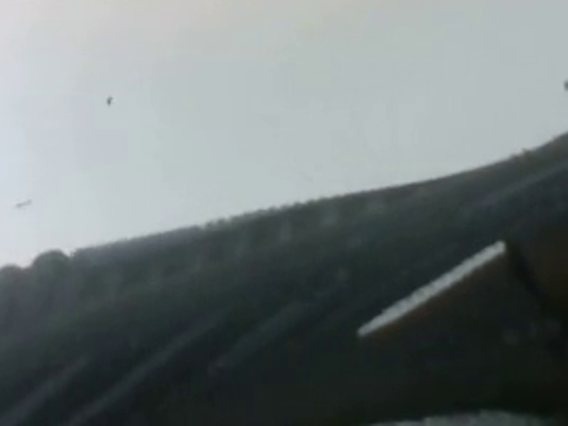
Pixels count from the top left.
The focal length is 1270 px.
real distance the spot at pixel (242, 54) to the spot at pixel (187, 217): 64 millimeters
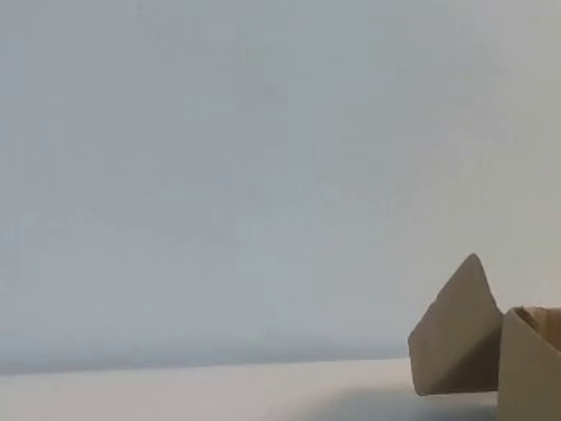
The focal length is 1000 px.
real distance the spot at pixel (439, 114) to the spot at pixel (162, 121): 204 millimeters
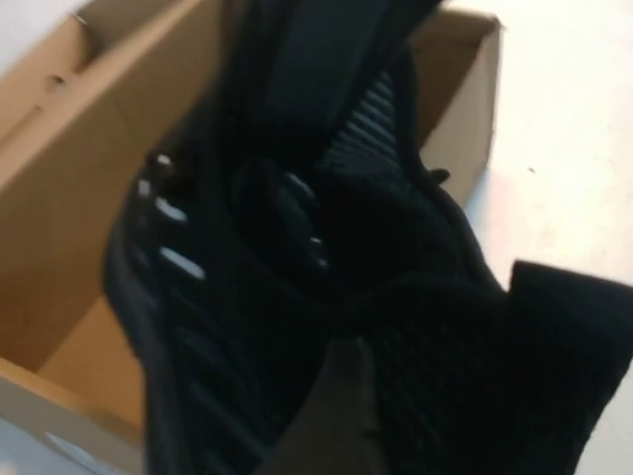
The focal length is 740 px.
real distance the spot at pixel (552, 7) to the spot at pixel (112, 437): 521 millimeters
